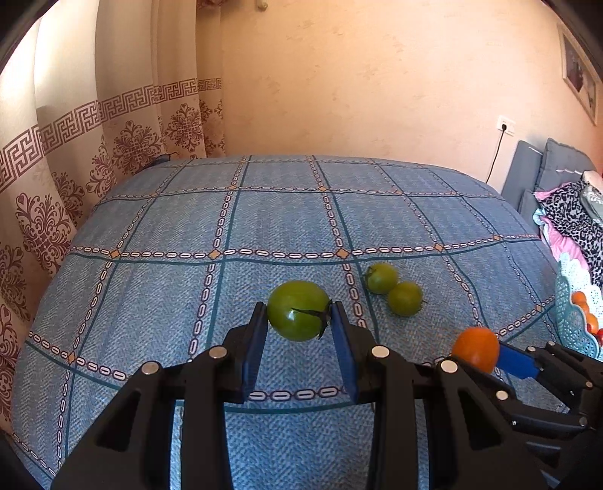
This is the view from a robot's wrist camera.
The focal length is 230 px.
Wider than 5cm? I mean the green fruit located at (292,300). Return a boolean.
false
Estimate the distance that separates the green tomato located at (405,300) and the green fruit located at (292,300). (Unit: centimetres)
10.6cm
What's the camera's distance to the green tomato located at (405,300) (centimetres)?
16.8cm
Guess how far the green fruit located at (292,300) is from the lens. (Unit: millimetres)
113mm
